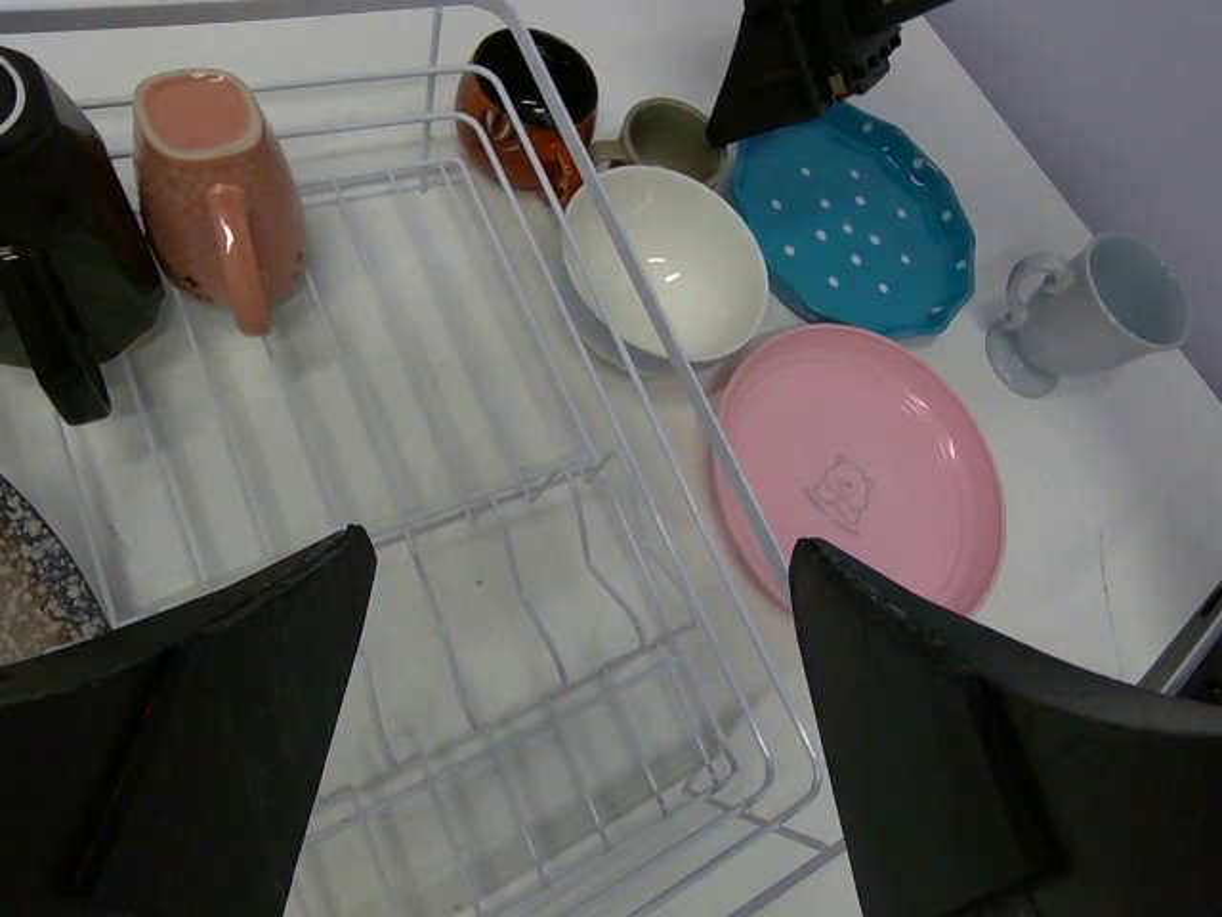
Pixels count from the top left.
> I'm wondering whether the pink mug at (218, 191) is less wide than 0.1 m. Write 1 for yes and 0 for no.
1
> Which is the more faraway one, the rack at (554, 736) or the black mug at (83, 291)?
the rack
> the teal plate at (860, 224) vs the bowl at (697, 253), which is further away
the teal plate
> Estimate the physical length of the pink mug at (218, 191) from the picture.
0.101 m
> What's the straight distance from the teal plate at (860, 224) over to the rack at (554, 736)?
0.402 m
